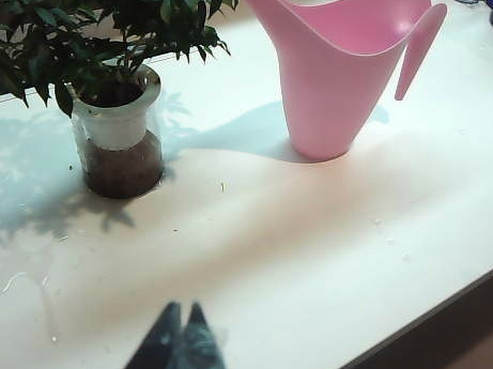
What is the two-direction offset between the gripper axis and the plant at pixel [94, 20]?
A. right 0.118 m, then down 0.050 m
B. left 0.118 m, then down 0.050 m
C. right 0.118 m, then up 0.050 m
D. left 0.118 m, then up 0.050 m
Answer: B. left 0.118 m, then down 0.050 m
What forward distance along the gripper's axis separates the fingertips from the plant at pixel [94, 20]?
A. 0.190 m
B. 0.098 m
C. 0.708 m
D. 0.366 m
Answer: D. 0.366 m
